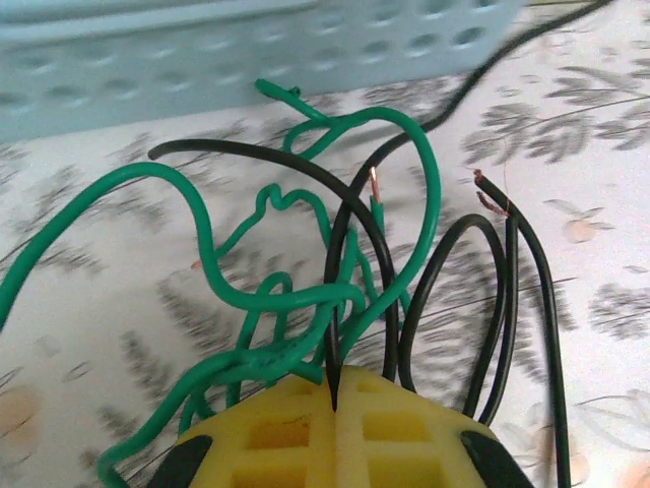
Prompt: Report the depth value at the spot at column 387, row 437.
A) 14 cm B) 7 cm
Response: B)

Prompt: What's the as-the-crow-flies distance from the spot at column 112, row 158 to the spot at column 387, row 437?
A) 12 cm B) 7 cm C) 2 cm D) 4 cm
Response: A)

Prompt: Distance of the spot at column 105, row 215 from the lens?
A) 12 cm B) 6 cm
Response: A)

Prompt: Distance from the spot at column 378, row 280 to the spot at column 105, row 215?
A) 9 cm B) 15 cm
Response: A)

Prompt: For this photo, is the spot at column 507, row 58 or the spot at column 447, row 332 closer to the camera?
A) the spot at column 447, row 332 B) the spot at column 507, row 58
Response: A)

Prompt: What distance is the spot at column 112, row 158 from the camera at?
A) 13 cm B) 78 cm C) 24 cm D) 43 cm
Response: A)

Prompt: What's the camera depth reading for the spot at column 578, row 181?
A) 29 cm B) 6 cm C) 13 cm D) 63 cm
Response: C)

